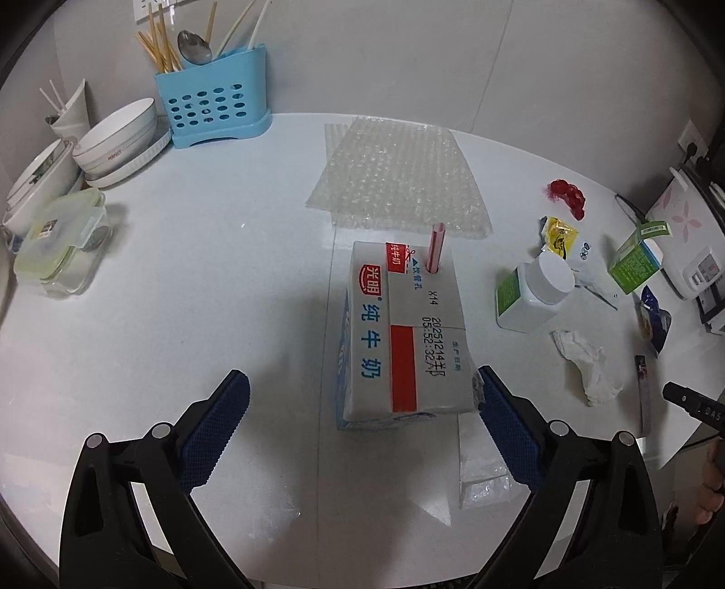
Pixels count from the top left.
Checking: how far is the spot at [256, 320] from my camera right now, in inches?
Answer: About 7.9 inches.
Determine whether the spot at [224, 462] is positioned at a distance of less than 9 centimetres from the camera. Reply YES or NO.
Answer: NO.
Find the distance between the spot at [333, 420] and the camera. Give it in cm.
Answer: About 17.1 centimetres.
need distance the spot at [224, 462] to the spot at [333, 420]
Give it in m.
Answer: About 0.082 metres.
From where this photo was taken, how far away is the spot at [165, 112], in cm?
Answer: About 27.1 centimetres.
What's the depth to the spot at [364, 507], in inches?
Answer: About 5.6 inches.
